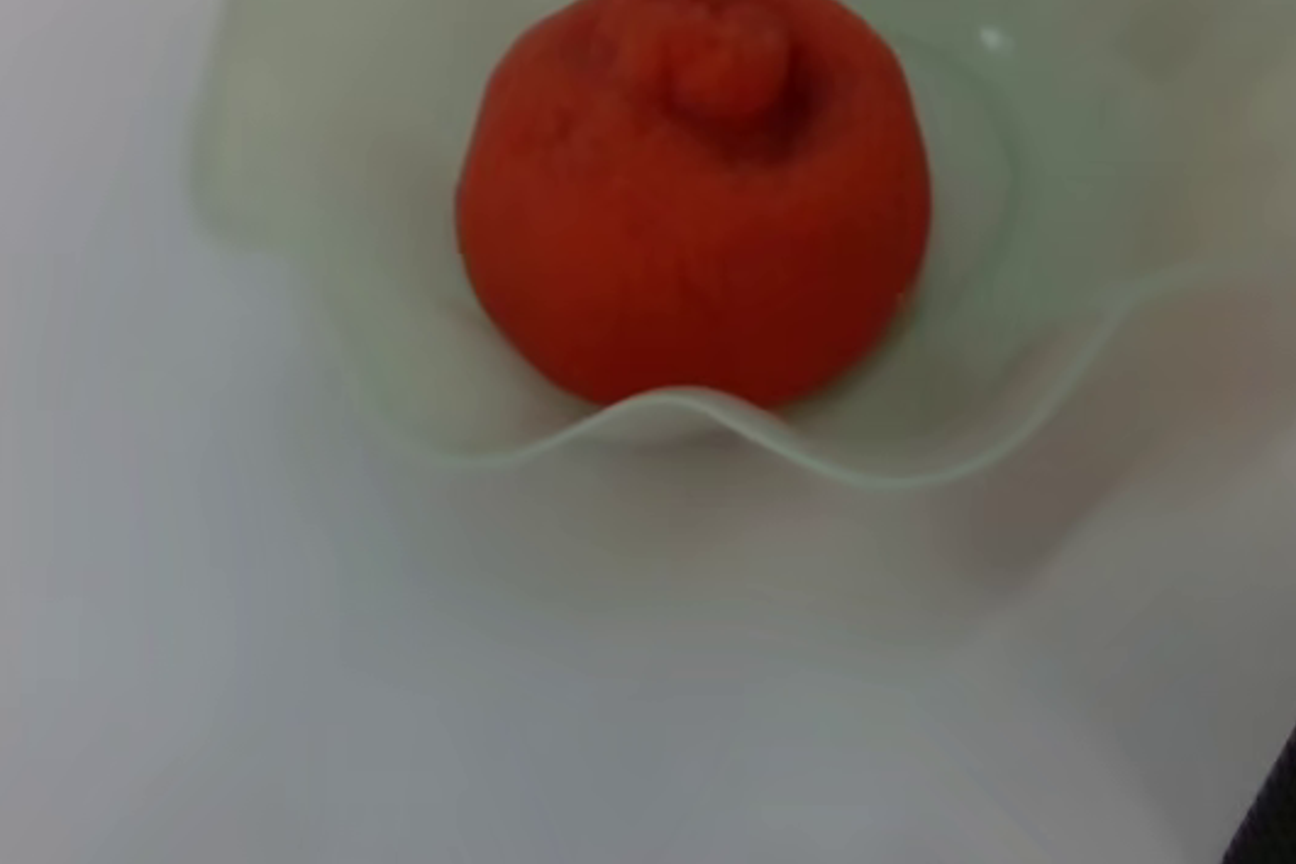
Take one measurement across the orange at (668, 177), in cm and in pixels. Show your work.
Real size ≈ 8.1 cm
Edge pixels: (465, 172), (929, 185)
Apparent size = √((929 - 465)² + (185 - 172)²) = 464 px
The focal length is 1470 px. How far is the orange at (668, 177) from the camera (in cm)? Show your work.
Depth = focal length · real size / apparent size = 1470 · 8.1 / 464 = 25.7 cm
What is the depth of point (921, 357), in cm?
27.9
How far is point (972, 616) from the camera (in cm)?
25.2
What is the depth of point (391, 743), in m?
0.255
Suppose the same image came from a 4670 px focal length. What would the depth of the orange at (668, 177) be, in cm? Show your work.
Depth = focal length · real size / apparent size = 4670 · 8.1 / 464 = 81.5 cm
